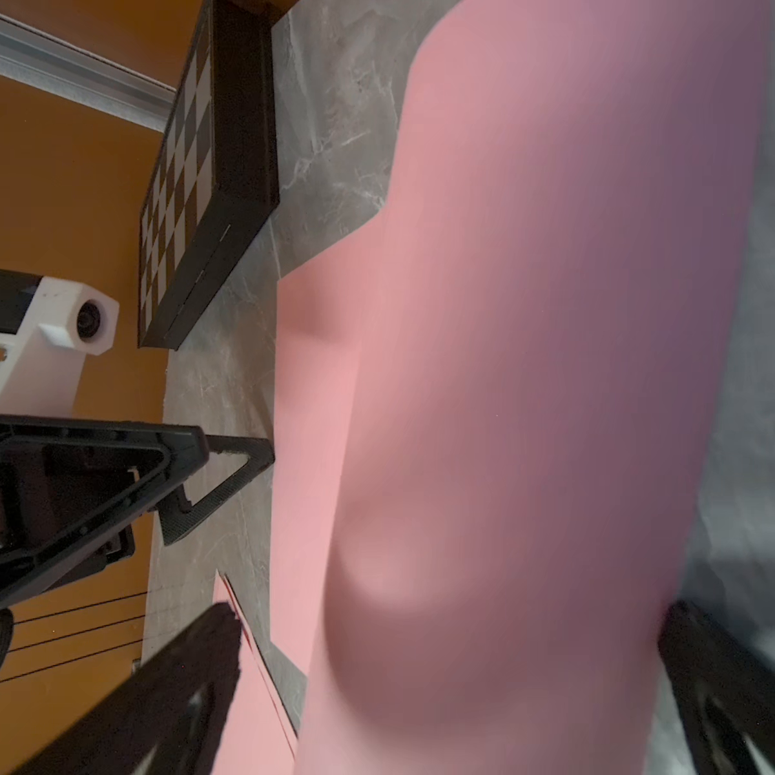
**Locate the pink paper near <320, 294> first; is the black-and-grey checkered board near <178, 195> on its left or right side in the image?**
left

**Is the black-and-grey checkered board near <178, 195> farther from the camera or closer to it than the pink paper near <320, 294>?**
farther

